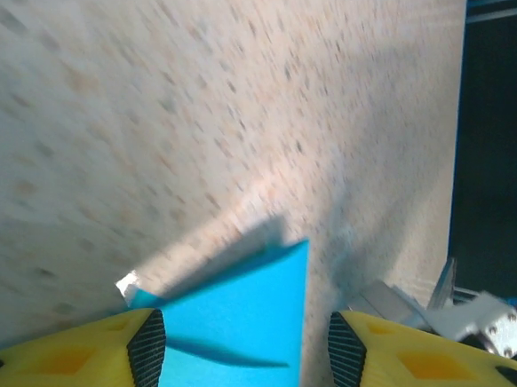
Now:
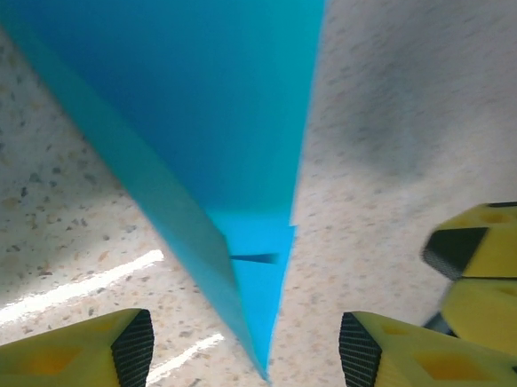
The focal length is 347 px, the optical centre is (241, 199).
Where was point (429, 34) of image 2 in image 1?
[374, 178]
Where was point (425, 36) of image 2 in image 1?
[371, 183]
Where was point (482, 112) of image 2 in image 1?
[413, 202]
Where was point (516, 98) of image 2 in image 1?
[432, 173]
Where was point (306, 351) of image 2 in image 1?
out of view
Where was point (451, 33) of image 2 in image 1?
[388, 165]
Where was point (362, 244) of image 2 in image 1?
hidden
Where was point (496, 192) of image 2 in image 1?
[427, 249]
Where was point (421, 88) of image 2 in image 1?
[373, 222]
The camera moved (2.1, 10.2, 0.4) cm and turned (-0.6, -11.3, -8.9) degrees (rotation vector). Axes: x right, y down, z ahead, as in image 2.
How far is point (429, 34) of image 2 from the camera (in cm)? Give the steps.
In image 1: (374, 178)
Lens distortion: small
Corrected for the turn = (374, 178) rotated by (0.6, 11.3, 8.9) degrees = (462, 201)
Disparity in y = 201 - 34 = 167 px
Pixels from centre = 201 - 199 = 2 px
Depth = (focal length * move down - pixels from centre * move ahead) / disparity = (347 * 10.2 - 2 * 0.4) / 167 = (3539.4 - 0.8) / 167 = 3538.6 / 167 = 21.2 cm
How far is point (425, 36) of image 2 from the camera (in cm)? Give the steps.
In image 1: (371, 183)
Lens distortion: small
Corrected for the turn = (371, 183) rotated by (0.6, 11.3, 8.9) degrees = (458, 206)
Disparity in y = 206 - 36 = 170 px
Pixels from centre = 206 - 199 = 7 px
Depth = (focal length * move down - pixels from centre * move ahead) / disparity = (347 * 10.2 - 7 * 0.4) / 170 = (3539.4 - 2.8) / 170 = 3536.6 / 170 = 20.8 cm
